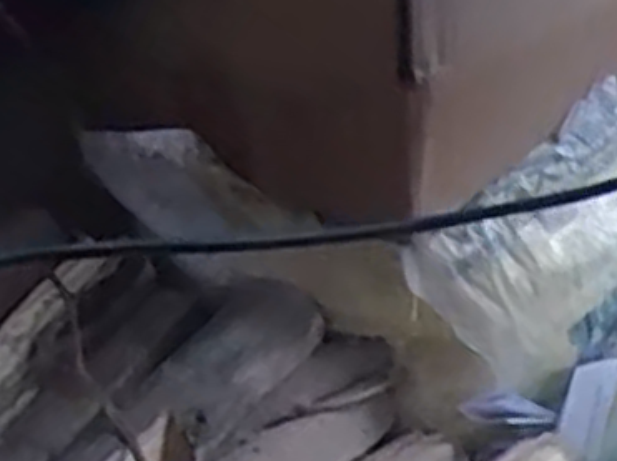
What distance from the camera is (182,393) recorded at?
22.78 inches

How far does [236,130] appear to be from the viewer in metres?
0.621

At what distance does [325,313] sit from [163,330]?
0.096 metres

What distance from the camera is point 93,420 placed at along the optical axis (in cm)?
58.1

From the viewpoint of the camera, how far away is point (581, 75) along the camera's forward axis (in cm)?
68.9

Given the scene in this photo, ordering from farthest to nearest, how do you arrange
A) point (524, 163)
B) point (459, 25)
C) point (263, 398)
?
point (524, 163)
point (263, 398)
point (459, 25)

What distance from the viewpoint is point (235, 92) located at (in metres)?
0.586

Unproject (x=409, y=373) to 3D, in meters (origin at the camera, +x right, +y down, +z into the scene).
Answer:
(0.059, 0.084, 0.678)

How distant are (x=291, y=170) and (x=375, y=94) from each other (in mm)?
61

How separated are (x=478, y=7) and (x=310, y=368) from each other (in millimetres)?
220

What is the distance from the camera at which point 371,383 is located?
0.682m

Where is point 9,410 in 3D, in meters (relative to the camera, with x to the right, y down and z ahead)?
(-0.148, 0.089, 0.588)

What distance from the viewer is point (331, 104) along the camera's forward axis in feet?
1.958

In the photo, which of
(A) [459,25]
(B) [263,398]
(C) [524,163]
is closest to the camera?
(A) [459,25]

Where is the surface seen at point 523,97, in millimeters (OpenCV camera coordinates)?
(119, -74, 642)

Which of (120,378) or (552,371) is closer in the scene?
(120,378)

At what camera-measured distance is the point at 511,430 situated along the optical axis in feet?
2.196

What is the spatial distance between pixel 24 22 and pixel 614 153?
0.510m

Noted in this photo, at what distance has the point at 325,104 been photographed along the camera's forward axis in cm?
59.6

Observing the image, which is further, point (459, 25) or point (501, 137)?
point (501, 137)

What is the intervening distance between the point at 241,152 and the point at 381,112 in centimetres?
8.1

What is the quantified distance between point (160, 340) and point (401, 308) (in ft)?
0.444
